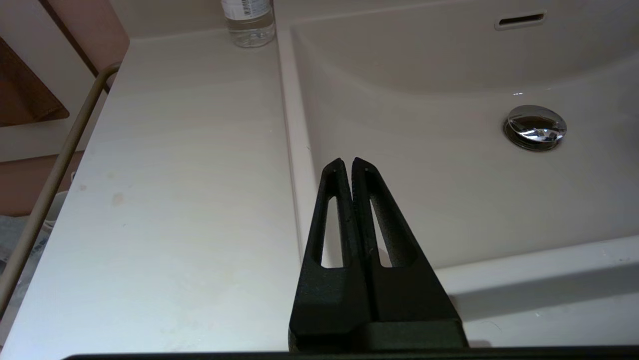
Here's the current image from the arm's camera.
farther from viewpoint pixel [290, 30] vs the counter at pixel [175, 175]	Pixel [290, 30]
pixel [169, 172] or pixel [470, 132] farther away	Pixel [470, 132]
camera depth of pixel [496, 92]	45.2 cm
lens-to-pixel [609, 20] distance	40.7 cm
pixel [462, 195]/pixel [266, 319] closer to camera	Pixel [266, 319]
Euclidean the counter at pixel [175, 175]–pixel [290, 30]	20.8 cm
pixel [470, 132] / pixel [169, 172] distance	36.4 cm
